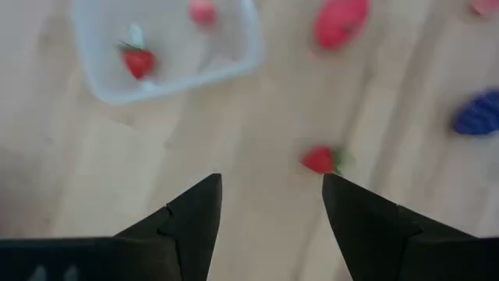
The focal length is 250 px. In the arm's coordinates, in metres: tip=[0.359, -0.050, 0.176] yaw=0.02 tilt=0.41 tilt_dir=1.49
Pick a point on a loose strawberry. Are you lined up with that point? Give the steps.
Loose strawberry: at (320, 159)
Spot straight below the gripper: (253, 168)
Error right in the picture ≈ 0.074 m
Error up in the picture ≈ 0.011 m
Picture right, in the arm's axes = (cos(yaw), sin(yaw)) = (cos(0.02), sin(0.02)) = (1.000, 0.020)
Picture up, in the arm's axes = (-sin(yaw), cos(yaw)) = (-0.020, 1.000)
Move = error right × picture right + error up × picture up = 0.074 × (1.000, 0.020) + 0.011 × (-0.020, 1.000) = (0.074, 0.012) m
Goal = tip + move = (0.359, -0.050) + (0.074, 0.012) = (0.433, -0.038) m
Distance to move = √(0.074² + 0.012²) = 0.075 m
Lined up (within 0.02 m)? 0.075 ≥ 0.02, so no
